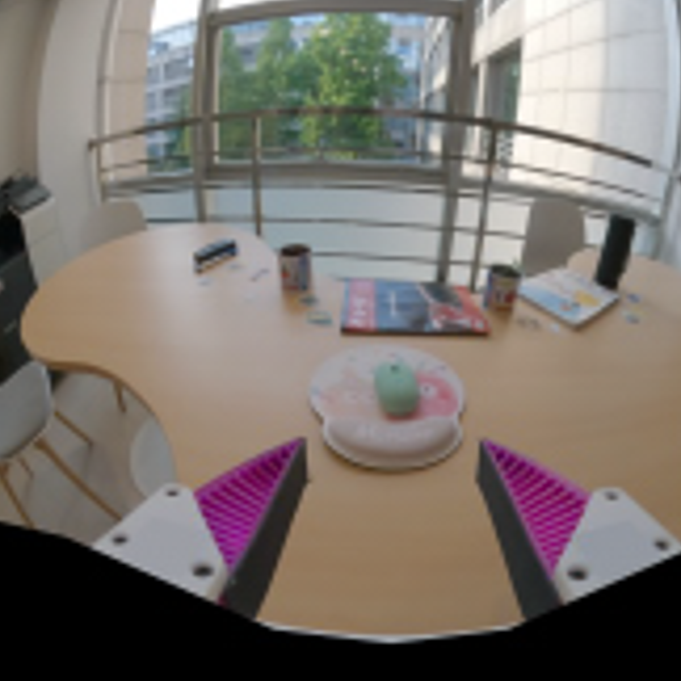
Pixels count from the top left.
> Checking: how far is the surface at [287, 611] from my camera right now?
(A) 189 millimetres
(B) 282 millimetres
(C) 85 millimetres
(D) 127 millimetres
(B)
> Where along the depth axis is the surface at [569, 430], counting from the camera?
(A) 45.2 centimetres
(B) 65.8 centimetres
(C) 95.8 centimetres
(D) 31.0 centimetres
(A)
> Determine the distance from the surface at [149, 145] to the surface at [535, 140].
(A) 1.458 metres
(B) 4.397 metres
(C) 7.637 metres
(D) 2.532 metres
(D)
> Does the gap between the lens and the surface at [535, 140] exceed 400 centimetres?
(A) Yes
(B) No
(B)
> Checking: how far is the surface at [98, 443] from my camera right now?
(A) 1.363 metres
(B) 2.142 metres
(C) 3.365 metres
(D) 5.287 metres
(A)
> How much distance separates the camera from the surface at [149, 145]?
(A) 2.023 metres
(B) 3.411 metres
(A)
